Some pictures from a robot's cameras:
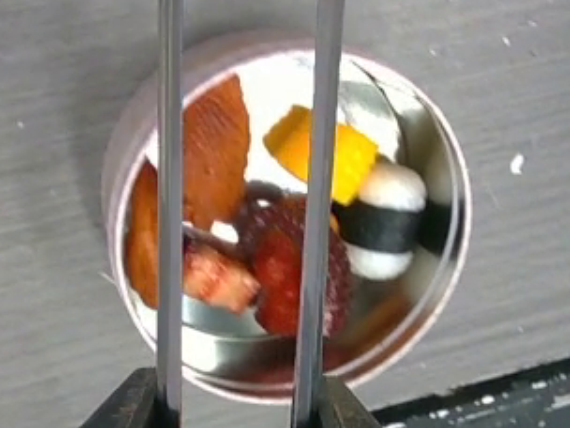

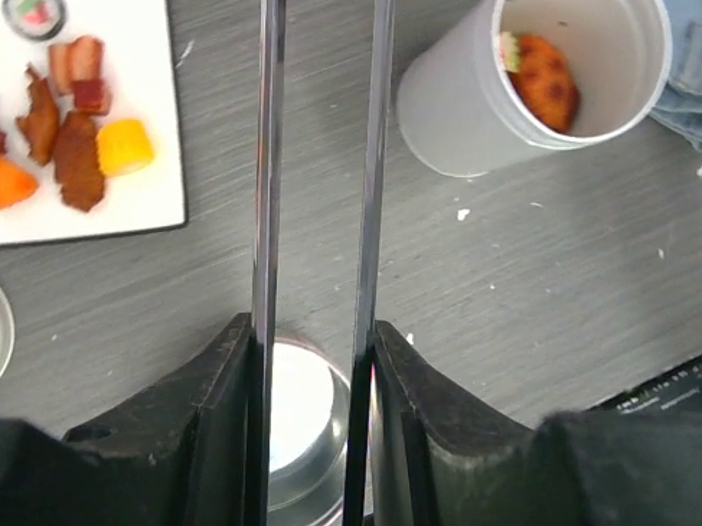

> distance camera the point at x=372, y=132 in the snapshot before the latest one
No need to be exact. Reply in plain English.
I'd say 33 cm.
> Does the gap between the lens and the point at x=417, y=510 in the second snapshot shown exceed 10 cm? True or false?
false
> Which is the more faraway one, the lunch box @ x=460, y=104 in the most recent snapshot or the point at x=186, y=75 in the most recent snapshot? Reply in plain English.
The point at x=186, y=75 in the most recent snapshot is more distant.
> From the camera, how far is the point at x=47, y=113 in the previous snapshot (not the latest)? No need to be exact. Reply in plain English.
Around 29 cm.
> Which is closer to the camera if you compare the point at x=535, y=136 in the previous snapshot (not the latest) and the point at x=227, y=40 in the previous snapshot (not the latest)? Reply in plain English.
The point at x=227, y=40 in the previous snapshot (not the latest), by the look of it.
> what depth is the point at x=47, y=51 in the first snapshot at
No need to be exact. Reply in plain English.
Close to 29 cm.
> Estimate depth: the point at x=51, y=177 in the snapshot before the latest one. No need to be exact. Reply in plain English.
It's 30 cm away.
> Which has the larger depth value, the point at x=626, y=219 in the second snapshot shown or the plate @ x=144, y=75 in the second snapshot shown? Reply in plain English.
The point at x=626, y=219 in the second snapshot shown, it's more distant.
